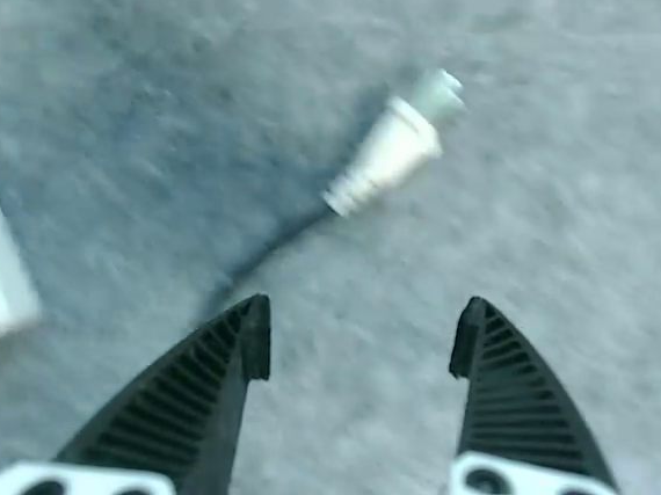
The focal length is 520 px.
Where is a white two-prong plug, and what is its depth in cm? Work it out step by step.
Location: (397, 147)
Edges: (355, 211), (450, 75)
Size in the image = √((450 - 355)² + (211 - 75)²) = 166 px
Actual size ≈ 5.6 cm
Depth = focal length × actual size / size in the image = 520 × 5.6 / 166 = 17.5 cm
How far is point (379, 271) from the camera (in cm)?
17.5
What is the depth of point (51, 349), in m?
0.178
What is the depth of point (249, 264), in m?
0.176
